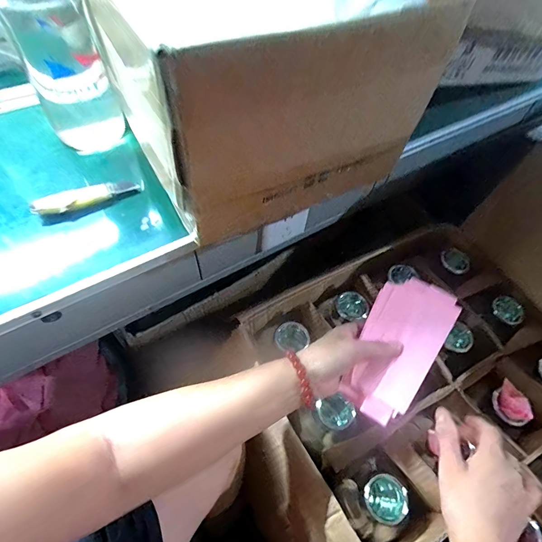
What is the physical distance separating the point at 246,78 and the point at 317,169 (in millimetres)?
141

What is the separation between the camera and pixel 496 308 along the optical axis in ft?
1.846

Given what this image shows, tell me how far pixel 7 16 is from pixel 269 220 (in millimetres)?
397

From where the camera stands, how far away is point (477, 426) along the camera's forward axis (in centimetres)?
37.6

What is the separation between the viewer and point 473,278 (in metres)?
0.599

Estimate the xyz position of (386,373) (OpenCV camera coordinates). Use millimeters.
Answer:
(129, 115, 392)

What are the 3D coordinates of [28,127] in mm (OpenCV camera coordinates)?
(-330, -195, 476)

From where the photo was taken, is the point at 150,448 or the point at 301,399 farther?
the point at 301,399

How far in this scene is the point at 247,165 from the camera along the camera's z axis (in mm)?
321

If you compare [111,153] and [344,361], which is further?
[111,153]

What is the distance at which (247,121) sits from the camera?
0.285 meters

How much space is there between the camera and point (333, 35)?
10.38 inches

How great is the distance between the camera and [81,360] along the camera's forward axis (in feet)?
2.465

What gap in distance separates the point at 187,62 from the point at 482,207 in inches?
21.63

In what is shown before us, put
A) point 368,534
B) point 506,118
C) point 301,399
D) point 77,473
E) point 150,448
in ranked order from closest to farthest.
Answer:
point 77,473
point 150,448
point 301,399
point 368,534
point 506,118

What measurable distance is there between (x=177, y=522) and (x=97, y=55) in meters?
0.565

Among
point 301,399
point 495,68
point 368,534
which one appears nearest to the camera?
point 301,399

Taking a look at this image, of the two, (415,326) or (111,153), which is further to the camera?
(111,153)

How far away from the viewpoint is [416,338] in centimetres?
38.8

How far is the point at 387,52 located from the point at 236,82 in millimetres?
140

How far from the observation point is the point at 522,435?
51.2 centimetres

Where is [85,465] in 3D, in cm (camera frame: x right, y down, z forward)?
(-15.1, 15.9, 28.5)

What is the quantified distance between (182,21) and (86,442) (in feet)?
2.271
